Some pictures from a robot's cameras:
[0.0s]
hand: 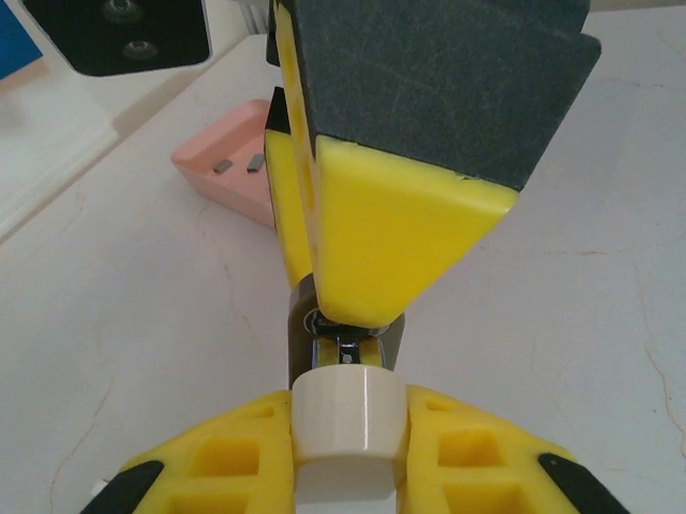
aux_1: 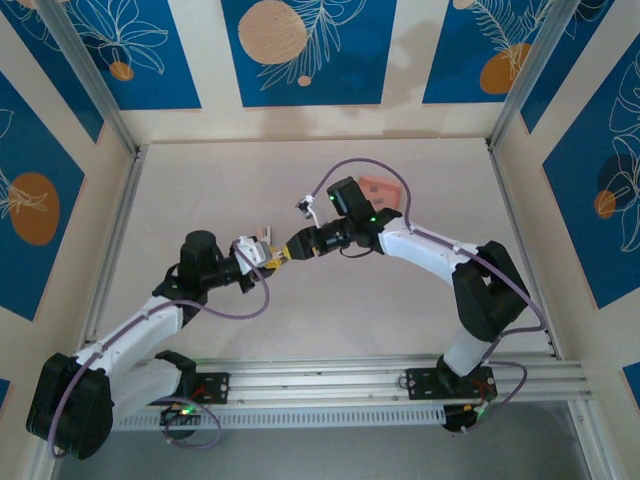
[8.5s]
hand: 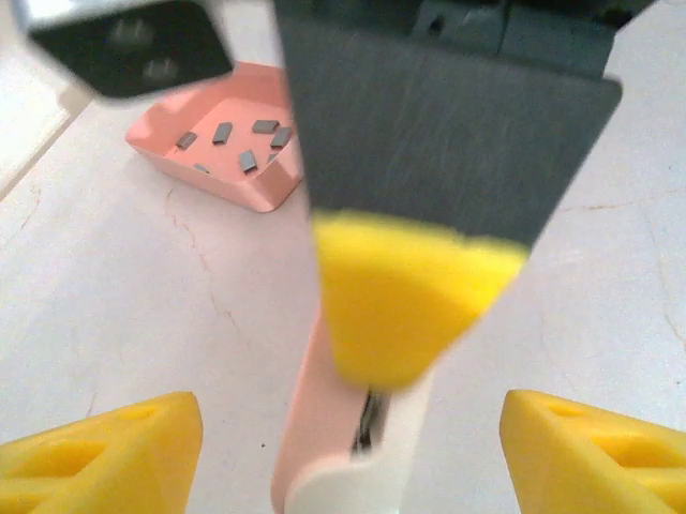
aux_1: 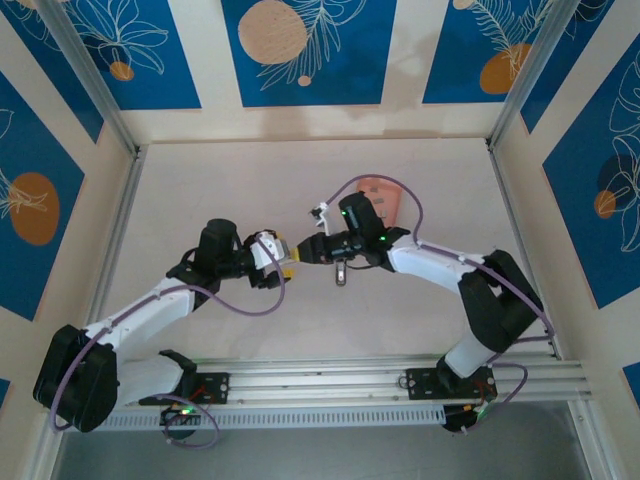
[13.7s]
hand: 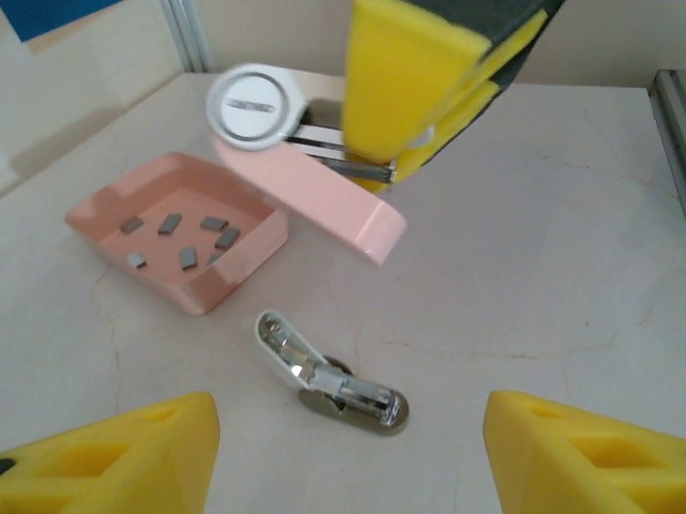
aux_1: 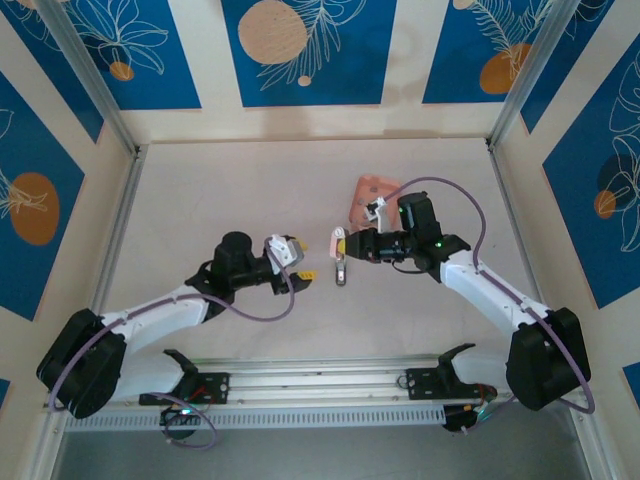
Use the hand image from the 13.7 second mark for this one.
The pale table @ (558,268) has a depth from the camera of 326 mm.
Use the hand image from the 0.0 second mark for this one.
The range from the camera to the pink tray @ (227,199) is 406 mm.
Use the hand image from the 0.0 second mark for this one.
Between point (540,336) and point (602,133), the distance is 231 mm.
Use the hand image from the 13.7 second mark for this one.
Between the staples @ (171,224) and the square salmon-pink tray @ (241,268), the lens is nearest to the square salmon-pink tray.
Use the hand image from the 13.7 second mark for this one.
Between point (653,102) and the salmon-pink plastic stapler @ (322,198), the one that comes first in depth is the salmon-pink plastic stapler @ (322,198).
